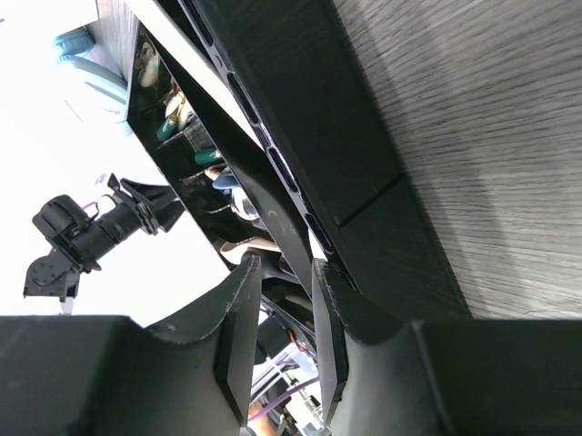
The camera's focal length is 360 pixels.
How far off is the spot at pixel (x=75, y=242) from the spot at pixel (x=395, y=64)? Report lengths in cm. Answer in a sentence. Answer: I'd say 60.3 cm.
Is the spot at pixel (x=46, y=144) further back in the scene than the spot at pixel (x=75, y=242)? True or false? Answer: true
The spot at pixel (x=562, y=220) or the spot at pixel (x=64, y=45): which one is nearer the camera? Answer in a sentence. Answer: That's the spot at pixel (x=562, y=220).
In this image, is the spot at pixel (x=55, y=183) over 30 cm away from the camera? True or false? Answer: true
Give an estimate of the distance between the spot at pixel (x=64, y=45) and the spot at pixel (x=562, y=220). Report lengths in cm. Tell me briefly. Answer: approx 58.9 cm
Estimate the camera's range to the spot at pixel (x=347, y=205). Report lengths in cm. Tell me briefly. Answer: 13.6 cm, roughly.
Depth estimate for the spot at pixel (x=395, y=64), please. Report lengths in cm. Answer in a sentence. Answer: It's about 12.4 cm away.
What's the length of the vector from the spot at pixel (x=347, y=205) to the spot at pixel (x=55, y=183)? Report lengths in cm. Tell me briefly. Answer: ~81.0 cm
